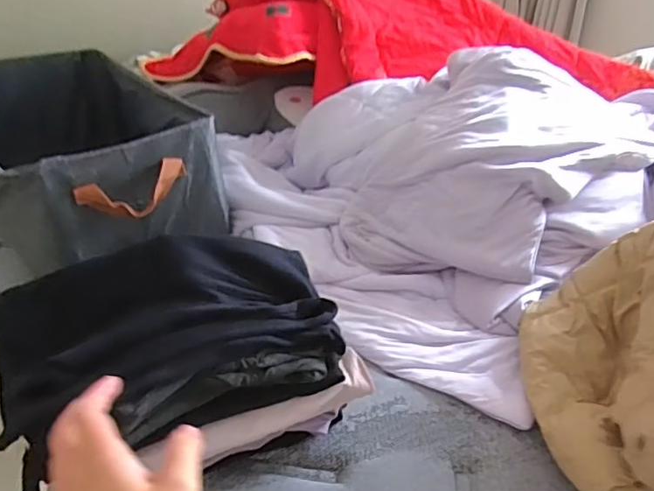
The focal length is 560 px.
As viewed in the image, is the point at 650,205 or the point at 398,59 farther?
the point at 398,59

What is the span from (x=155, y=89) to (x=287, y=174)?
0.25 meters

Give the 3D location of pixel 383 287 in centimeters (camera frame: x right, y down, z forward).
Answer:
(8.7, 6.4, 83.4)

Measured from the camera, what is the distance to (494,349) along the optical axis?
70.7cm

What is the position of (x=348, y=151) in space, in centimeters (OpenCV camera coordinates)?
(4.3, -16.3, 101.9)

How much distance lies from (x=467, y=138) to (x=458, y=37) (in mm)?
448

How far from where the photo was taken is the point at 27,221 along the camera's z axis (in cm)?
79.0

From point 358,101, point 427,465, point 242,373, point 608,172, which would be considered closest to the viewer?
point 242,373

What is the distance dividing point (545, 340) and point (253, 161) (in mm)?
636

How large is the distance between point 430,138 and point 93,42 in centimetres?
115.7

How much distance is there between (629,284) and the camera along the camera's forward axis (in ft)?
2.15

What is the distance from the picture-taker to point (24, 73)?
1.16 m

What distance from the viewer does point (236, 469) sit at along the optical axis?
0.58 metres

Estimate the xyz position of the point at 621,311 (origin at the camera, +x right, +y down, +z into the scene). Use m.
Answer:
(0.368, 0.081, 0.651)

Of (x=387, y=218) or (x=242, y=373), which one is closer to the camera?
(x=242, y=373)

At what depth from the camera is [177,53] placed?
135.6 centimetres

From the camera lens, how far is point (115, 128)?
1.23 metres

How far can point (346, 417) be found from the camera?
63.0 centimetres

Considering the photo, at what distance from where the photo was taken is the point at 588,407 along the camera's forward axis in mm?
561

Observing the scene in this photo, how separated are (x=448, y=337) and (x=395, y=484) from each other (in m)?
0.22

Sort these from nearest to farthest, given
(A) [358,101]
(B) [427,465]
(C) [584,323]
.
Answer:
1. (B) [427,465]
2. (C) [584,323]
3. (A) [358,101]

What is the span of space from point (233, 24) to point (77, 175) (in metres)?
0.55

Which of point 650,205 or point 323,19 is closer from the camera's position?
point 650,205
